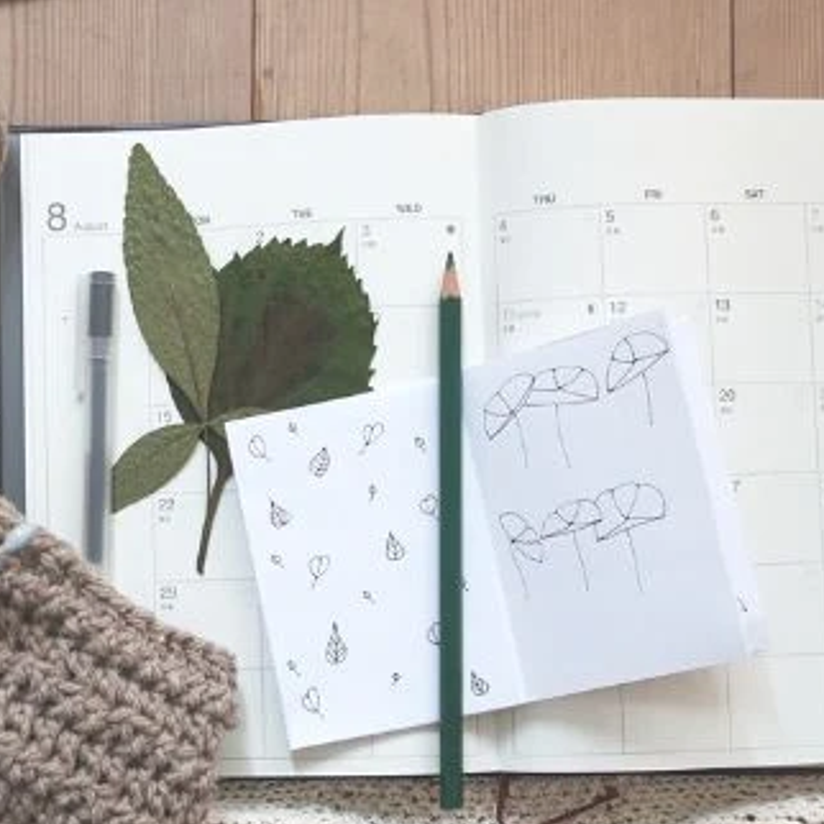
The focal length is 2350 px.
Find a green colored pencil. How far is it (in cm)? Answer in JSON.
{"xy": [449, 546], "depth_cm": 74.8}
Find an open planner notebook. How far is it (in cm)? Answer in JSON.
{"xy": [536, 269], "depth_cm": 75.6}
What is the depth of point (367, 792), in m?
0.757
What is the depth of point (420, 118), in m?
0.768
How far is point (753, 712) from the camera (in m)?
0.751
